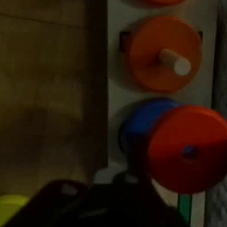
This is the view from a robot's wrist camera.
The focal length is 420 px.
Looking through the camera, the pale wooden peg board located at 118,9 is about 0.194 m away.
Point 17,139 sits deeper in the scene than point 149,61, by 0.029 m.
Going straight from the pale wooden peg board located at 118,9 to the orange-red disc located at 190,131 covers 0.071 m.
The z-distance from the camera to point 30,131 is 0.221 m.
